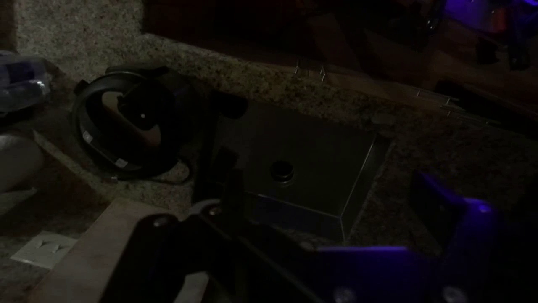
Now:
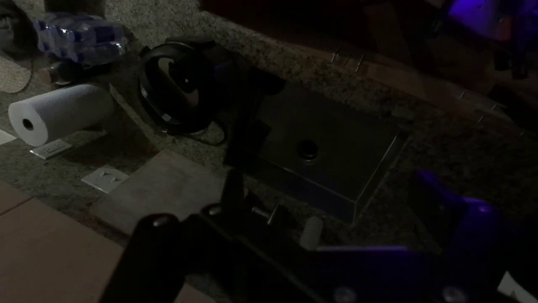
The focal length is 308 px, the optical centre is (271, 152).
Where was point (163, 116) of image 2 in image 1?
[116, 162]
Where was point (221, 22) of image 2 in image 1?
[170, 44]
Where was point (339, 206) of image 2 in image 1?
[326, 226]
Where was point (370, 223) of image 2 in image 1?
[364, 239]
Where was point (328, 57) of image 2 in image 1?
[293, 71]
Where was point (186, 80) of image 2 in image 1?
[143, 115]
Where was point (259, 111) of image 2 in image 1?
[223, 138]
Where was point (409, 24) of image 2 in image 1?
[354, 31]
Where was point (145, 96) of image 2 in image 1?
[89, 140]
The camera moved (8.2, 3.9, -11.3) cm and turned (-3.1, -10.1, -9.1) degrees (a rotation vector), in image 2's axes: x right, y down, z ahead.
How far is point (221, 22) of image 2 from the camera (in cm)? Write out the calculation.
In image 1: (170, 44)
Lens distortion: small
With the camera's turn undone = (170, 44) rotated by (3.1, 10.1, 9.1) degrees = (245, 19)
Parallax in x = 245 - 221 = 24 px
Pixels from centre = 245 - 271 = -26 px
Depth = (focal length * move right - pixels from centre * move ahead) / parallax = (308 * 8.2 - (-26) * (-11.3)) / 24 = (2525.6 - 293.8) / 24 = 2231.8 / 24 = 93.0 cm
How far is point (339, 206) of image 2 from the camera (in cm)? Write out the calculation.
In image 1: (326, 226)
Lens distortion: small
With the camera's turn undone = (326, 226) rotated by (3.1, 10.1, 9.1) degrees = (371, 224)
Parallax in x = 371 - 339 = 32 px
Pixels from centre = 371 - 271 = 100 px
Depth = (focal length * move right - pixels from centre * move ahead) / parallax = (308 * 8.2 - 100 * (-11.3)) / 32 = (2525.6 - (-1130)) / 32 = 3655.6 / 32 = 114.2 cm
